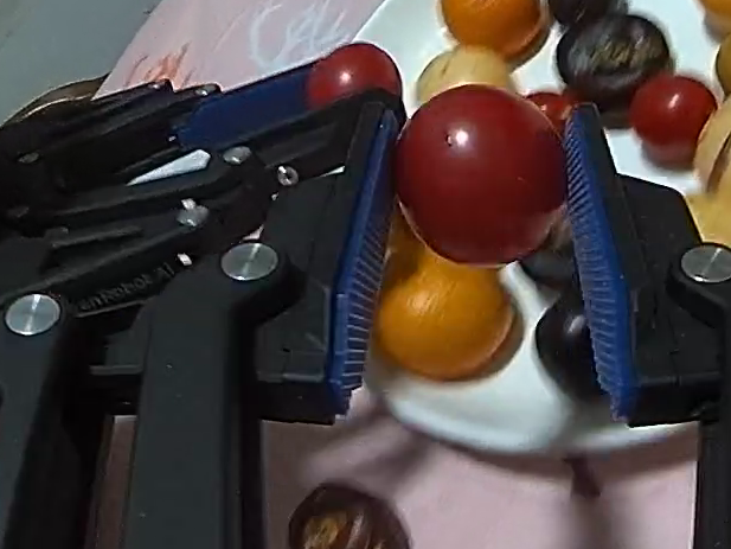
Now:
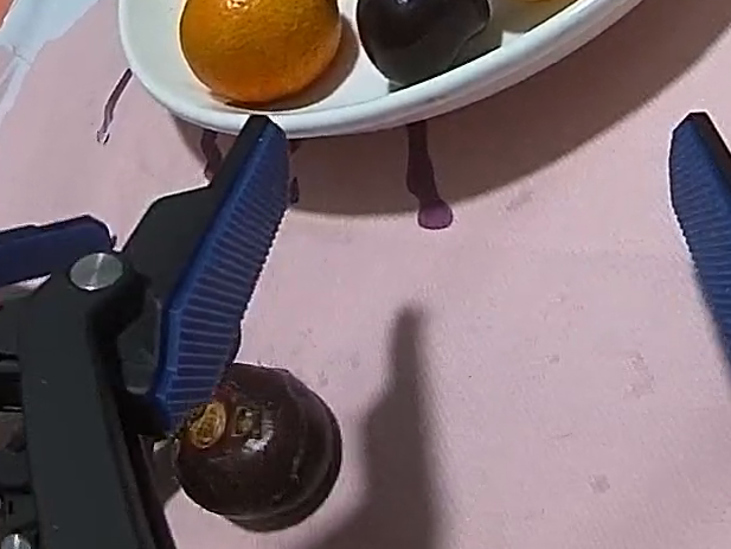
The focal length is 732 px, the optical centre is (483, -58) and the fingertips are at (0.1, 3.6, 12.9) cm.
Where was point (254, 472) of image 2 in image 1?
out of view
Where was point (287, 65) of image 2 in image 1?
[465, 354]
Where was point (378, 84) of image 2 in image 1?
[546, 401]
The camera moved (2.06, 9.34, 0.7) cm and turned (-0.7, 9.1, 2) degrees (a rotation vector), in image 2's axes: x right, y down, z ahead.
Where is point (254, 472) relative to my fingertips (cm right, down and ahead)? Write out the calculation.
Match in image 1: out of view, so can't triangulate
Depth by eye ~ 11.5 cm
Right of the camera ~ -4.7 cm
Down from the camera ~ 10.8 cm
Offset = (right, down, depth) - fingertips = (-4.7, 10.8, 11.5) - (0.1, 3.6, 12.9) = (-4.8, 7.2, -1.4) cm
Between the fingers? no
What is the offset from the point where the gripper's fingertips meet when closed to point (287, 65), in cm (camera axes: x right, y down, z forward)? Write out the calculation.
Match in image 1: (465, 354)
Lens distortion: too large to triangulate
Depth by eye ~ 19.1 cm
Right of the camera ~ -5.3 cm
Down from the camera ~ 3.3 cm
Offset = (right, down, depth) - fingertips = (-5.3, 3.3, 19.1) - (0.1, 3.6, 12.9) = (-5.4, -0.3, 6.2) cm
Between the fingers? no
